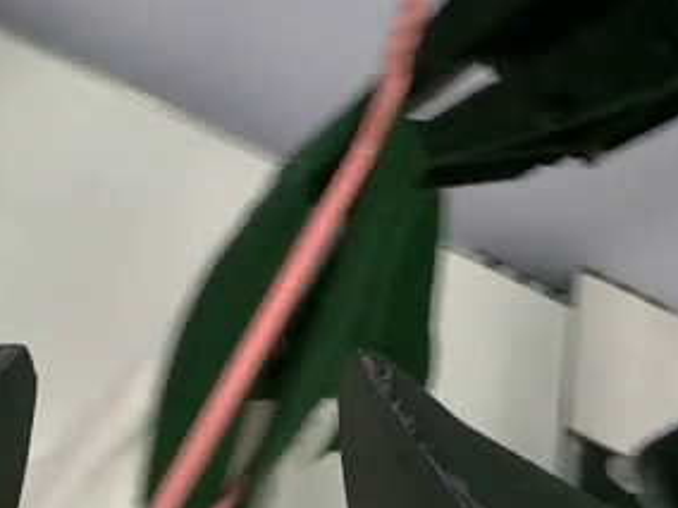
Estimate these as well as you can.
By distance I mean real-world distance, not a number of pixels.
Prompt: What distance is there between pixel <134, 1> and pixel <118, 442>?
Response: approx 40.7 cm

Prompt: What distance is there between pixel <593, 194> and pixel <323, 94>?
Response: approx 24.5 cm

Prompt: What distance is there between pixel <407, 413> and pixel <156, 127>?
Response: approx 70.2 cm

